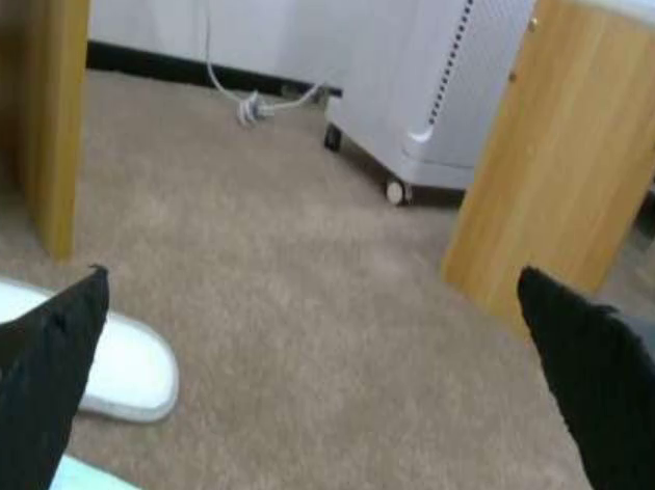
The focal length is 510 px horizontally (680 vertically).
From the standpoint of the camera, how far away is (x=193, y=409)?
1.639 feet

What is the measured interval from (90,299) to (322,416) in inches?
19.05

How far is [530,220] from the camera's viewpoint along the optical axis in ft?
2.935

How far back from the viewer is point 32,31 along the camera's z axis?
0.593 m

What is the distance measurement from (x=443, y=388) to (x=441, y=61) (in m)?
0.630

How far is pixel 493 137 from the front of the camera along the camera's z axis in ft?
3.036

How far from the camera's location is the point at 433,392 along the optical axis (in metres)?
0.687

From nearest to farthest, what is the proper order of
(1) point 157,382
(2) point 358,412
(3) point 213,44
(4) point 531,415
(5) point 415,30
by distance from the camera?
(1) point 157,382 < (2) point 358,412 < (4) point 531,415 < (5) point 415,30 < (3) point 213,44

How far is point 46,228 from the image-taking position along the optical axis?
591mm

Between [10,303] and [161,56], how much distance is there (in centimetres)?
98.7

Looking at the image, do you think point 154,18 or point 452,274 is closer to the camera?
point 452,274

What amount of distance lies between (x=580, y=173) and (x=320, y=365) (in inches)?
19.41

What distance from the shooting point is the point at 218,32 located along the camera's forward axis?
141.9 cm

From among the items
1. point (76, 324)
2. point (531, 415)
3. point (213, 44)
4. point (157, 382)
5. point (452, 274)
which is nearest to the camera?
point (76, 324)

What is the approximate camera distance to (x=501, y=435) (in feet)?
2.205

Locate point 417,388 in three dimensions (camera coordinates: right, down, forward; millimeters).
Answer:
(118, 145, 681)

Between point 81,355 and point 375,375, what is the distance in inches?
23.35

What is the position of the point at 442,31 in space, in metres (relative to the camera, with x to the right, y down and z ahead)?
(0.242, -0.342, 1.143)

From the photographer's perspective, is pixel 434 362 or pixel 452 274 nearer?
pixel 434 362

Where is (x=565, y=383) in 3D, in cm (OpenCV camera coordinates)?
(5.0, 2.2, 11.2)

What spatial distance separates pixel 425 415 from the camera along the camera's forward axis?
64.3 centimetres

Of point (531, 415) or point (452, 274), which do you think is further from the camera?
point (452, 274)

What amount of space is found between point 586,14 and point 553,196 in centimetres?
21.0
